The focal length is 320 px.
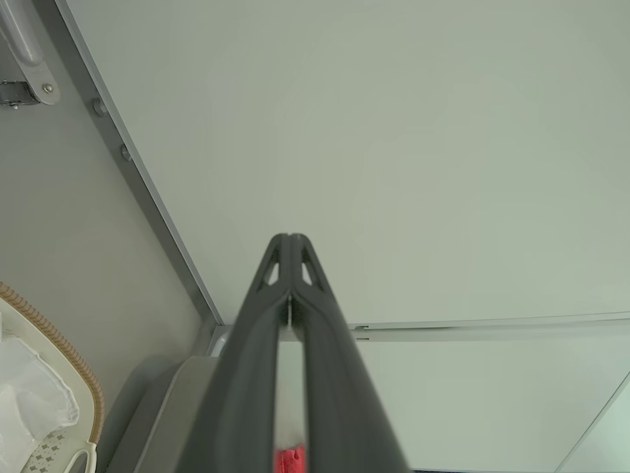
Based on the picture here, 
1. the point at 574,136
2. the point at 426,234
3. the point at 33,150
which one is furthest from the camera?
the point at 426,234

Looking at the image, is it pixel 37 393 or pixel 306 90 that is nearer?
pixel 37 393

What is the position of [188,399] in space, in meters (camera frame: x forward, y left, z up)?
(0.594, 0.241, -0.312)

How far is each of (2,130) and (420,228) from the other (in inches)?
29.33

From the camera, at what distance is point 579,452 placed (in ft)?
3.672

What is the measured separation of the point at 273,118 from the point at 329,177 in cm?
15.0

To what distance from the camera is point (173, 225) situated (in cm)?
71.0

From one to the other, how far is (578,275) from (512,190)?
285mm

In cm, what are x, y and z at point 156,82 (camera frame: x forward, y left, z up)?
(52.4, 27.6, 27.1)

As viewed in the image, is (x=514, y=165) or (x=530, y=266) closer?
(x=514, y=165)

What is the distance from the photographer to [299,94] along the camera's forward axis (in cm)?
53.1

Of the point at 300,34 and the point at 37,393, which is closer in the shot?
the point at 37,393

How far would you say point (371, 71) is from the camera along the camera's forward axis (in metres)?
0.505

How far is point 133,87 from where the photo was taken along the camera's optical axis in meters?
0.529

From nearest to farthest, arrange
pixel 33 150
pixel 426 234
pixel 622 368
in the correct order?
pixel 33 150 → pixel 426 234 → pixel 622 368

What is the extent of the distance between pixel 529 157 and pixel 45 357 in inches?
30.55

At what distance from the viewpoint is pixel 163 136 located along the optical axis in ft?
1.910

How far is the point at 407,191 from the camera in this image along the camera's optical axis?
0.630 meters

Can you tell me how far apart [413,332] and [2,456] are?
0.837m

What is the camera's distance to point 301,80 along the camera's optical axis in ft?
1.695

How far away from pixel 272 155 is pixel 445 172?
31.8 centimetres

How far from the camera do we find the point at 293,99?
1.756 feet

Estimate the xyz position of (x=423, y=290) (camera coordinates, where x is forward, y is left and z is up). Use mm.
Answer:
(782, -253, -124)
